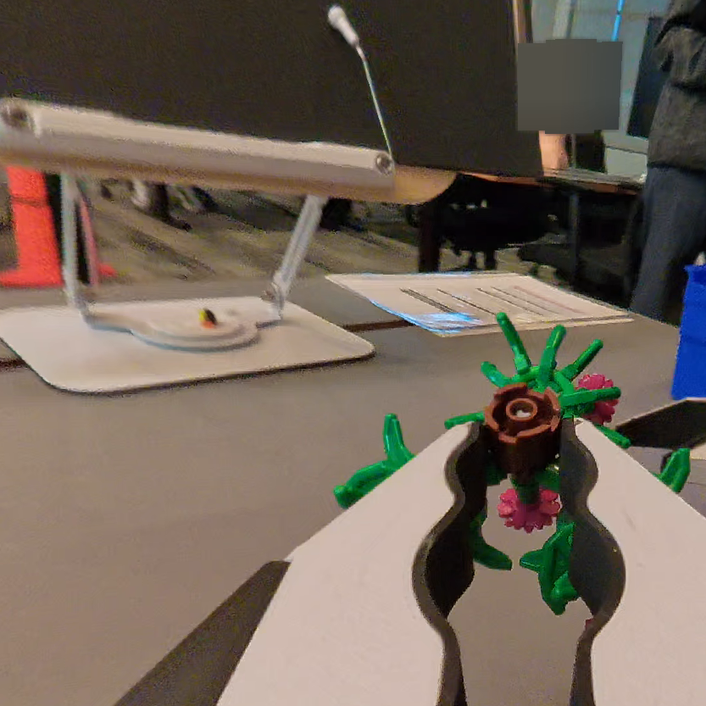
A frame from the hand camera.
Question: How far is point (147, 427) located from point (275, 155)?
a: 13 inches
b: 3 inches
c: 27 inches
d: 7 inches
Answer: d

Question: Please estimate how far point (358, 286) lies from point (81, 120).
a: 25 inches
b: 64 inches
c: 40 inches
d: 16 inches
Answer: d

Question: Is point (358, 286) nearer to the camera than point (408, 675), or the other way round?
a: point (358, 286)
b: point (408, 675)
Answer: b

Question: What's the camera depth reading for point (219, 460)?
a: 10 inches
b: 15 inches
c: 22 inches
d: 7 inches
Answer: b

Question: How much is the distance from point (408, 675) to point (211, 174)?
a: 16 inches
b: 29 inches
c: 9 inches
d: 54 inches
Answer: a

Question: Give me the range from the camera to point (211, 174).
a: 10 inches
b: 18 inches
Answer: b

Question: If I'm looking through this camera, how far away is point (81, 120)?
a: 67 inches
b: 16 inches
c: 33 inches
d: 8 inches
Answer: b

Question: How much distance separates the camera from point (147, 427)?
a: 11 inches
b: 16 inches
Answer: b

